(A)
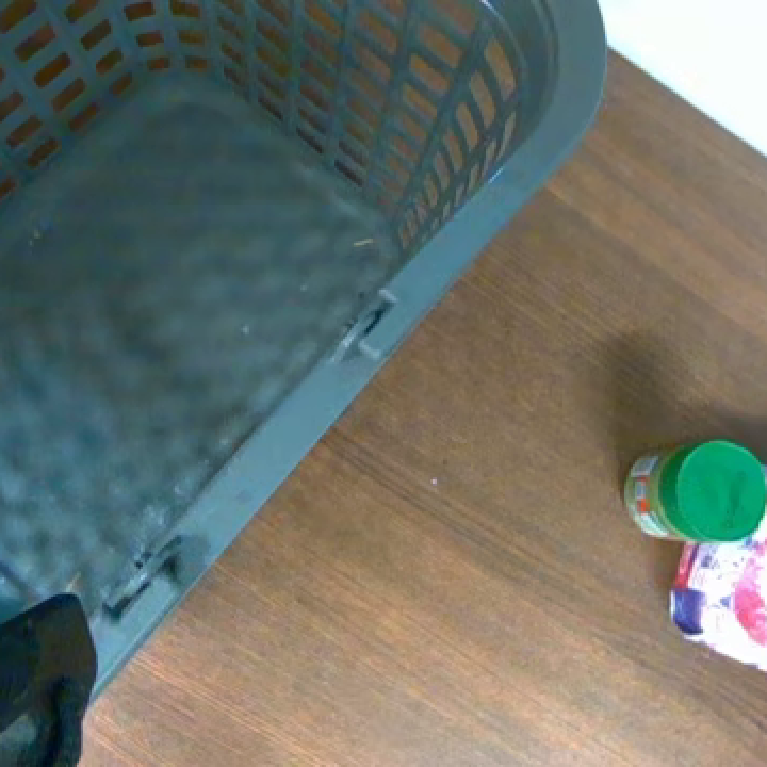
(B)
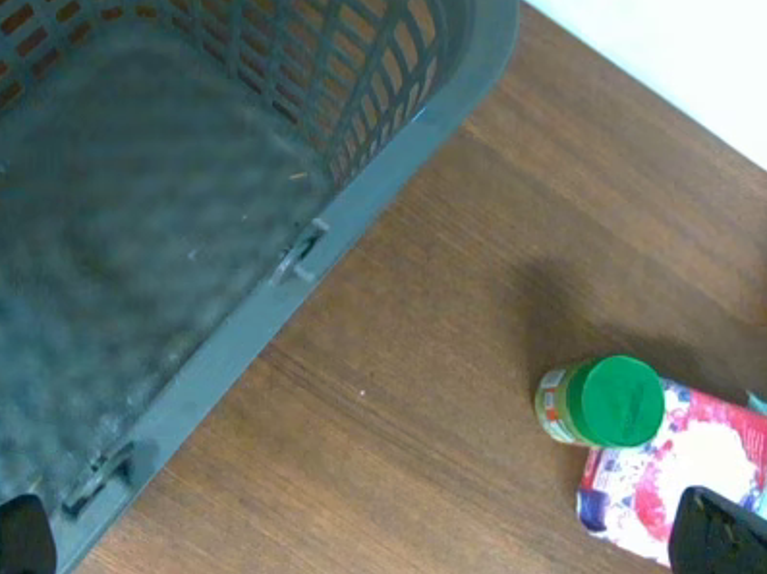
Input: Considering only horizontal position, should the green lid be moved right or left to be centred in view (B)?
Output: left
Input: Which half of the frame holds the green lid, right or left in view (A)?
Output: right
